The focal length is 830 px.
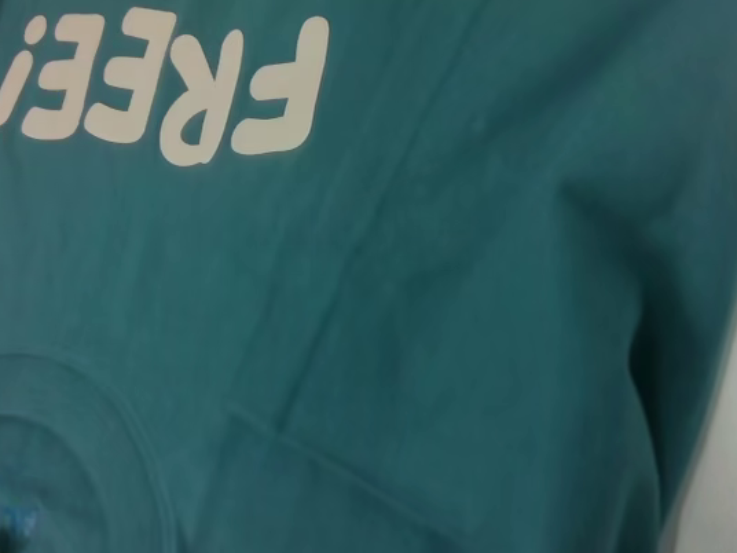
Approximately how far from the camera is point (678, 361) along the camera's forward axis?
0.688ft

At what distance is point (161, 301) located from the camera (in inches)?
11.55

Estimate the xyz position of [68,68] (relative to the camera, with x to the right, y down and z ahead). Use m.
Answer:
(-0.125, -0.087, 0.349)

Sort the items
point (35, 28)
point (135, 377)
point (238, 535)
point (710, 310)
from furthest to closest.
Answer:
point (35, 28) → point (135, 377) → point (238, 535) → point (710, 310)

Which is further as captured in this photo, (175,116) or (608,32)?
(175,116)

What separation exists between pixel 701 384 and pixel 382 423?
8.5cm

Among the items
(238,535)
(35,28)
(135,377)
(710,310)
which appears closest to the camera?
(710,310)

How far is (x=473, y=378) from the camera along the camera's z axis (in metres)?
0.225

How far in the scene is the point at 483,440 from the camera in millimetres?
220

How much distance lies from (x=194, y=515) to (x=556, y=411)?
123 mm

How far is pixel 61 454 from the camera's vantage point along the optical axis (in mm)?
303

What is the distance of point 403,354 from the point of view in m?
0.239

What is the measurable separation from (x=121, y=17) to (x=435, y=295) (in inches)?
7.52

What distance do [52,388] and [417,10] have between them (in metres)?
0.189

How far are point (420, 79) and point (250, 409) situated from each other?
116 millimetres

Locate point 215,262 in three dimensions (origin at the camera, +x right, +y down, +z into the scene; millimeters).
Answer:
(-52, -5, 285)

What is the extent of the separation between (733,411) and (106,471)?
0.201m

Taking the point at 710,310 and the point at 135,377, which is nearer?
the point at 710,310

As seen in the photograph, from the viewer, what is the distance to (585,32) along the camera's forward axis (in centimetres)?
23.0

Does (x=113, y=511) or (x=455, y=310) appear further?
(x=113, y=511)

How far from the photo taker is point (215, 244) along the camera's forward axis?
0.939 ft

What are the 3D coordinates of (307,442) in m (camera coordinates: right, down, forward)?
(-0.018, 0.050, 0.249)

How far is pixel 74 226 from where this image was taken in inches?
12.82
